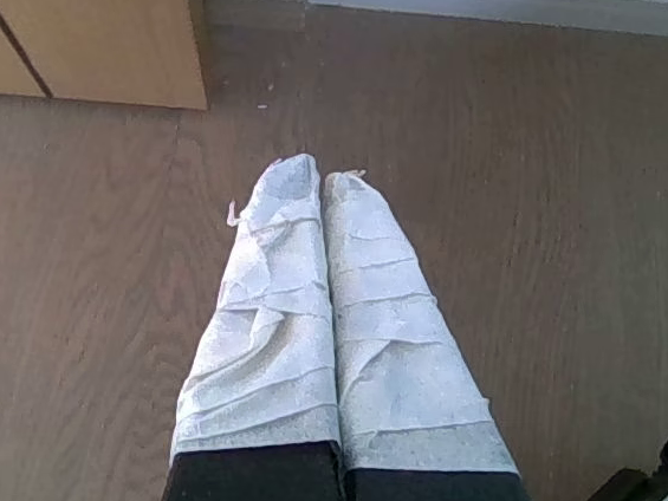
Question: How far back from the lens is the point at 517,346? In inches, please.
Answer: 30.3 in

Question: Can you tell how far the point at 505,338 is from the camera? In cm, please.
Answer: 77.0 cm

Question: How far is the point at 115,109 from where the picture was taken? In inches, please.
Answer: 30.8 in

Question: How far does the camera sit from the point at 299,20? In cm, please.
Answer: 80.9 cm

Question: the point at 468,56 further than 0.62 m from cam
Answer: yes

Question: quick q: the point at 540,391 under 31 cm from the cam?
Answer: no

